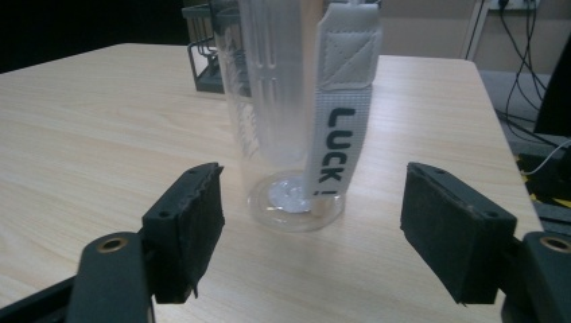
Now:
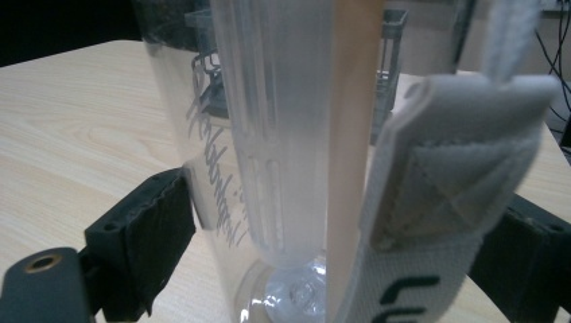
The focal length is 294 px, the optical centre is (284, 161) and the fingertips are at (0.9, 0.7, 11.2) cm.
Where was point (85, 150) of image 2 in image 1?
[117, 122]
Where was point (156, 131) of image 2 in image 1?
[173, 108]
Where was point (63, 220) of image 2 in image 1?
[114, 164]
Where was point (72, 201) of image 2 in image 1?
[116, 153]
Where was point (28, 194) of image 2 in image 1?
[81, 151]
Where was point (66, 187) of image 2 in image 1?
[109, 146]
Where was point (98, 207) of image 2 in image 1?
[138, 156]
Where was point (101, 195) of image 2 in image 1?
[138, 149]
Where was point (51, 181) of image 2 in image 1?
[96, 142]
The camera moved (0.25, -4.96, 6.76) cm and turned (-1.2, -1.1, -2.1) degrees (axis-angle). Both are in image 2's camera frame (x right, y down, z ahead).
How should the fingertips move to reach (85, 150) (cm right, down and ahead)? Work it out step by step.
In image 1: (117, 122)
Lens distortion: small
Without the rotation = (117, 122) rotated by (1.2, 1.1, 2.1) degrees = (126, 110)
Disparity in x = 126 - 85 = 41 px
Pixels from centre = 126 - 284 = -158 px
Depth = (focal length · move right - pixels from centre · move ahead) / disparity = (294 · 0.25 - (-158) · 6.76) / 41 = (73.5 - (-1068.08)) / 41 = 1141.58 / 41 = 27.8 cm
Right of the camera ≈ -19.1 cm
Down from the camera ≈ -1.1 cm
From the fingertips = (right, down, depth) - fingertips = (-19.1, -1.1, 27.8) - (0.9, 0.7, 11.2) = (-20.0, -1.8, 16.6) cm
If I closed now, would that point be between the fingertips? no
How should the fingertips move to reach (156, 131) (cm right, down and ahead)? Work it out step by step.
In image 1: (173, 108)
Lens distortion: small
Without the rotation = (173, 108) rotated by (1.2, 1.1, 2.1) degrees = (181, 98)
Disparity in y = 98 - 131 = -33 px
Pixels from centre = 98 - 161 = -63 px
Depth = (focal length · move down - pixels from centre · move ahead) / disparity = (294 · (-4.96) - (-63) · 6.76) / (-33) = (-1458.24 - (-425.88)) / (-33) = -1032.36 / (-33) = 31.3 cm
Right of the camera = (x - centre x) · depth / focal length = (156 - 284) · 31.3 / 294 = -13.6 cm
Down from the camera = (y - centre y) · depth / focal length = (131 - 161) · 31.3 / 294 = -3.2 cm
From the fingertips = (right, down, depth) - fingertips = (-13.6, -3.2, 31.3) - (0.9, 0.7, 11.2) = (-14.5, -3.9, 20.1) cm
If I closed now, would that point be between the fingertips? no
